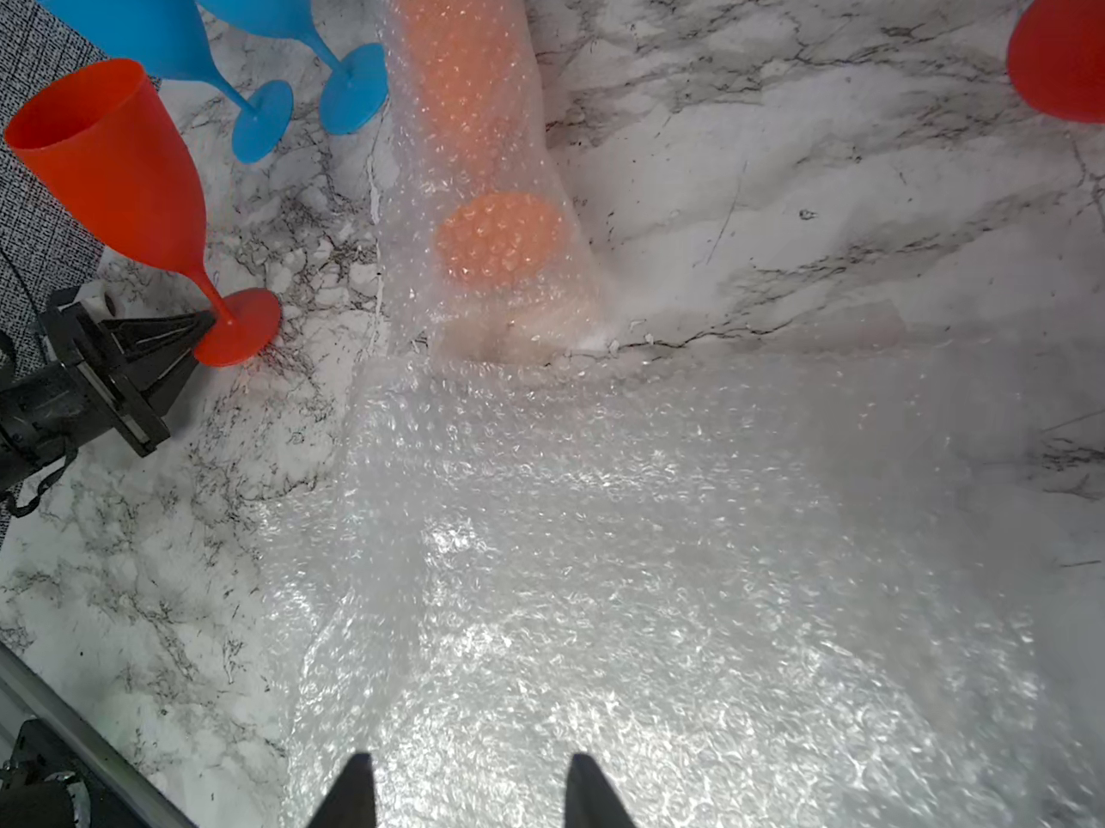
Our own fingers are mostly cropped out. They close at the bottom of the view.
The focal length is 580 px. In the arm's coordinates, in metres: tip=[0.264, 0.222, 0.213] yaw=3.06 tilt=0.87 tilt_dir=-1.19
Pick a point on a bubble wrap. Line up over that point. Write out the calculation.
Bubble wrap: pixel (488, 262)
Going straight down, the gripper lands at: (675, 703)
Error right in the image ≈ -0.062 m
Error up in the image ≈ 0.196 m
Image right, in the arm's axes = (cos(yaw), sin(yaw)) = (cos(3.06), sin(3.06)) = (-0.997, 0.082)
Image up, in the arm's axes = (-sin(yaw), cos(yaw)) = (-0.082, -0.997)
Move = error right * image right + error up * image up = -0.062 * (-0.997, 0.082) + 0.196 * (-0.082, -0.997) = (0.046, -0.200) m
Target = tip + move = (0.264, 0.222) + (0.046, -0.200) = (0.310, 0.022) m
Length of the move = sqrt(0.046^2 + (-0.200)^2) = 0.205 m
Already lined up (within 0.02 m)? 0.205 >= 0.02, so no
